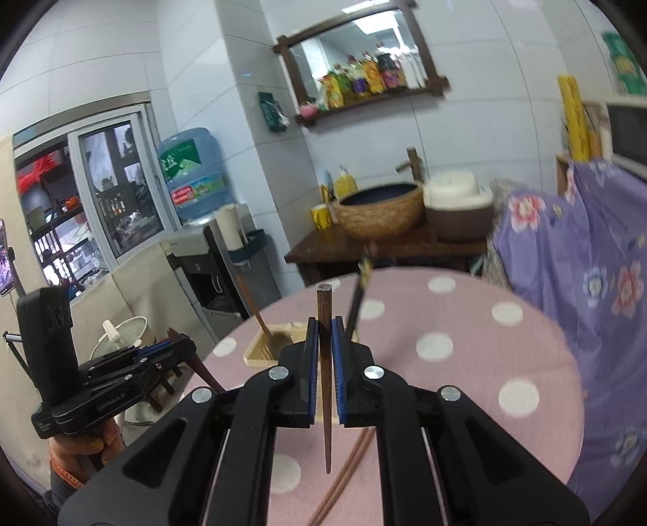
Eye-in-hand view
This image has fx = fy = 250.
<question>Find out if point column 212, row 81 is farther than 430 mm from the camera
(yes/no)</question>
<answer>yes</answer>
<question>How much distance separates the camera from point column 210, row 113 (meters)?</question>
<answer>0.911 m</answer>
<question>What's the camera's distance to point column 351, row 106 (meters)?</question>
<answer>0.978 m</answer>
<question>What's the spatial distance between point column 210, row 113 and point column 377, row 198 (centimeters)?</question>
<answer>87.9 cm</answer>
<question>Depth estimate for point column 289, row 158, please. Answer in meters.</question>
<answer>1.107 m</answer>
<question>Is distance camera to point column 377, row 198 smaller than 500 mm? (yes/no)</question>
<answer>no</answer>
